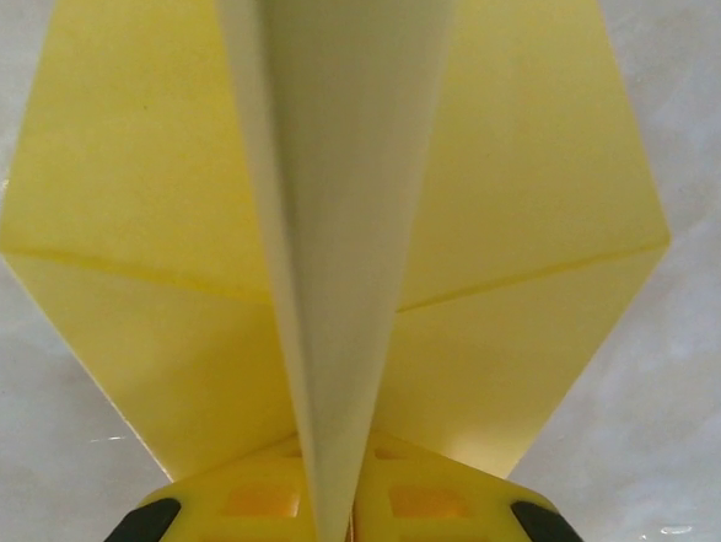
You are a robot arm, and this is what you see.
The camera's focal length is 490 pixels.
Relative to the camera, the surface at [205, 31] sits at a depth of 2.7 in.
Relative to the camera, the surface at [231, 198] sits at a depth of 2.9 in.
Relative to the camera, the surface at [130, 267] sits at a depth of 2.9 in.
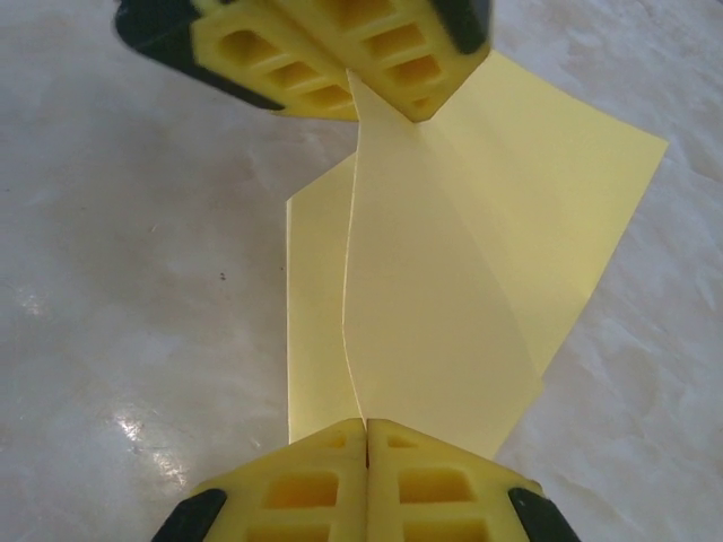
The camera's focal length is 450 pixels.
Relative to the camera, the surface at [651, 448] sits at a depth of 5.8 in.
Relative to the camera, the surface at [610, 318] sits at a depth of 6.6 in.
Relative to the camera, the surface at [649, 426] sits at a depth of 5.9 in.
